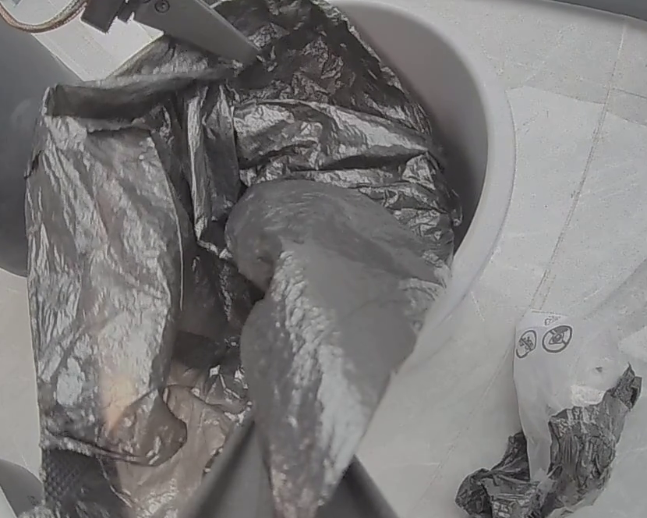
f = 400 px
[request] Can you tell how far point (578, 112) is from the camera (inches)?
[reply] 14.9
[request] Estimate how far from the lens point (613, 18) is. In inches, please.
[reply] 15.3
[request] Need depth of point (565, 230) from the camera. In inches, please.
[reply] 13.9
